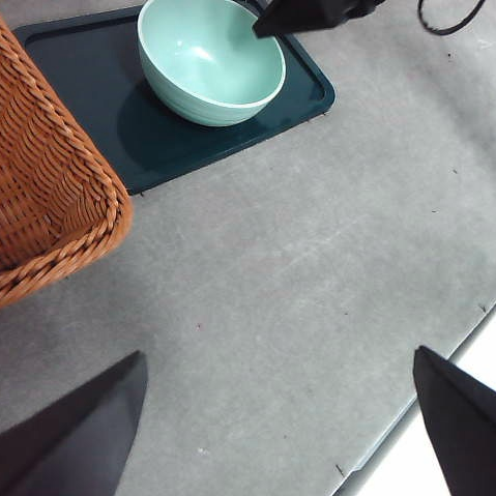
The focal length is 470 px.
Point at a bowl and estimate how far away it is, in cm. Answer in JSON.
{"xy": [208, 67], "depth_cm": 43.5}
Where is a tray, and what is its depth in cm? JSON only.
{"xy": [86, 54], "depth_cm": 39.1}
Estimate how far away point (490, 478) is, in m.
0.086
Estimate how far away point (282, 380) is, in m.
0.343
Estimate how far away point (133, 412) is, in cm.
11.1
